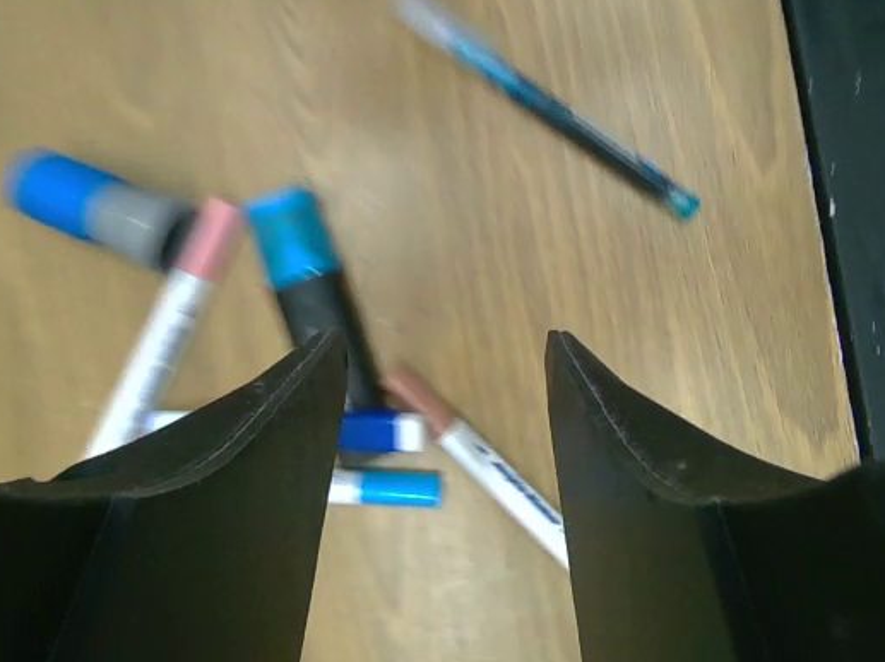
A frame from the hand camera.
Query: Moving forward 0.078 m along where it's aimed, does the hand stay short of the pinkish-brown cap at 403,382?
Result: no
Query: how far r the fingers from the marker at 213,240
Result: 0.143 m
Query: Exercise: find the lateral displacement from the fingertips to the pinkish-brown cap at 403,382.
Result: left by 0.021 m
